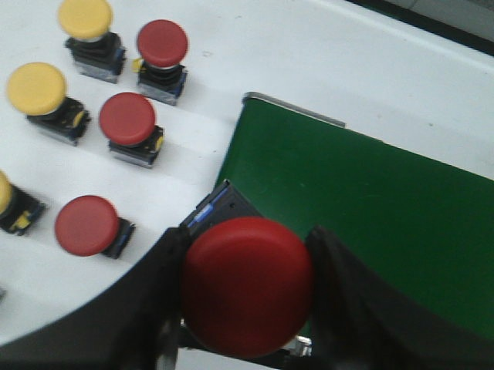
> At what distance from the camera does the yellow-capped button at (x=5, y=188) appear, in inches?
9.4 inches
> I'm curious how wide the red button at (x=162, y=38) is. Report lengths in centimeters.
3.6 centimeters
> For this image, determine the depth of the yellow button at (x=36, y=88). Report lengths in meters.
0.257 meters
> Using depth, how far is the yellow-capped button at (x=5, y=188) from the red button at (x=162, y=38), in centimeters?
14.6 centimeters
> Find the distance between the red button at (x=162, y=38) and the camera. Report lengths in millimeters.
280 millimeters
